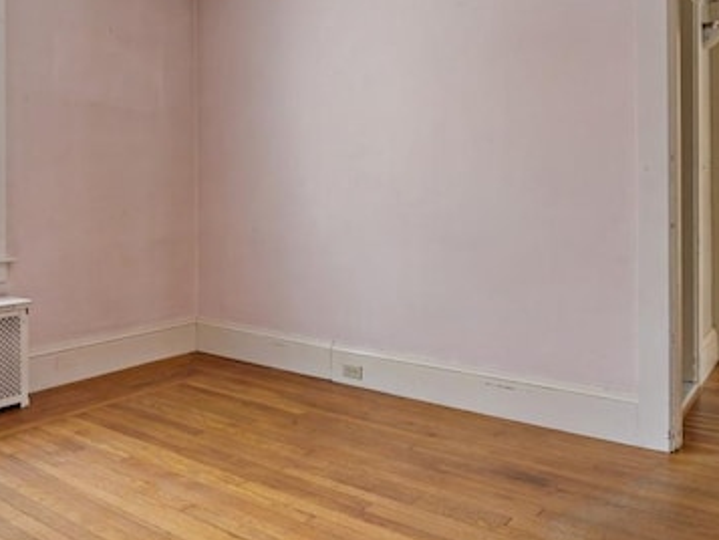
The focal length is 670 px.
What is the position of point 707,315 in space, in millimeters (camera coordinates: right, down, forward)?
(2282, 282, 4633)

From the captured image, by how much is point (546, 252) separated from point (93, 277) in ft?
9.13

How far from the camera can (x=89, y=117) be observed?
4149mm

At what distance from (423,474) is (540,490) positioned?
0.46m

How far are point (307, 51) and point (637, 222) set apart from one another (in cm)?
227

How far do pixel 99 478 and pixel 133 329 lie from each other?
6.12 ft

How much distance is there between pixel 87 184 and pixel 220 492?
236 centimetres

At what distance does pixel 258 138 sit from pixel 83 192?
3.97 ft

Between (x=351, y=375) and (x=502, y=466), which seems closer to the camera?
(x=502, y=466)

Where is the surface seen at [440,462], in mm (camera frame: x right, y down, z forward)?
(344, 828, 3041)

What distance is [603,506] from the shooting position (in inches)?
104

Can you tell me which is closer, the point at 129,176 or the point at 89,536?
the point at 89,536

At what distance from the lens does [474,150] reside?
144 inches

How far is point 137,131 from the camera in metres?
4.46

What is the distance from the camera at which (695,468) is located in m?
3.01

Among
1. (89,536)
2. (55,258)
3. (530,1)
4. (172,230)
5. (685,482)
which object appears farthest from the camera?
(172,230)

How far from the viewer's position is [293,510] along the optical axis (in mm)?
2566

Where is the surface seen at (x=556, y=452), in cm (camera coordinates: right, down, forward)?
(88, 81, 318)

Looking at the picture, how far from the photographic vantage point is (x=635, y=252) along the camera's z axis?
127 inches

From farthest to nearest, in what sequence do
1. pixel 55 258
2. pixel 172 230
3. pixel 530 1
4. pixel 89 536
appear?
pixel 172 230 → pixel 55 258 → pixel 530 1 → pixel 89 536

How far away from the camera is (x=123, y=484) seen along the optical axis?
276 cm

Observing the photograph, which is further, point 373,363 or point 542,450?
point 373,363

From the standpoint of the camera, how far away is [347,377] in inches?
167
